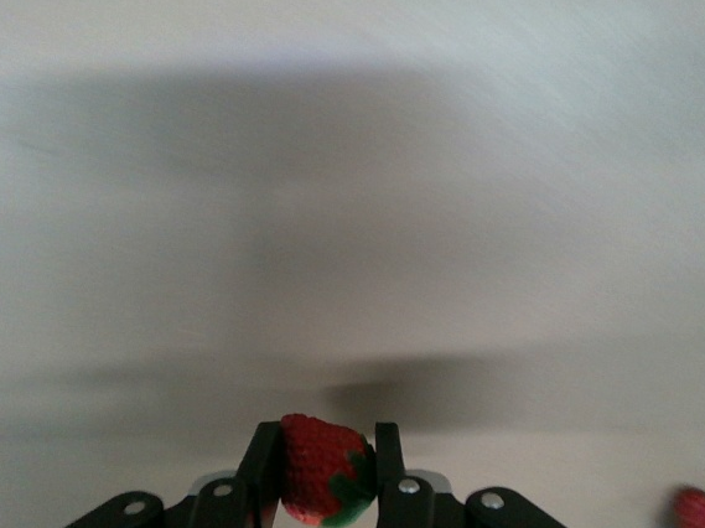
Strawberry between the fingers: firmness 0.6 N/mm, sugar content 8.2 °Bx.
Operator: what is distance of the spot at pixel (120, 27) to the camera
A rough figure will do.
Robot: 14 cm
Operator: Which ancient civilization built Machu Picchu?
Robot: The Inca
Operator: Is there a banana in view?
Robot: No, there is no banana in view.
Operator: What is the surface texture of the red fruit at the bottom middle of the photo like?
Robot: It is bumpy and dotted with small seeds.
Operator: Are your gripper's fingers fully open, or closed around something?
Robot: Closed around something
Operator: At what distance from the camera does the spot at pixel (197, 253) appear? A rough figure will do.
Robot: 16 cm
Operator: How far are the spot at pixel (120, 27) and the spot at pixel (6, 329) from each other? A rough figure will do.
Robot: 11 cm
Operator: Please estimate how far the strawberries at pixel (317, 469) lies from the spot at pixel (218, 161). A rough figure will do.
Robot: 10 cm
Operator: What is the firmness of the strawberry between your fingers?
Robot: The strawberry's firmness is 0.6 N/mm.
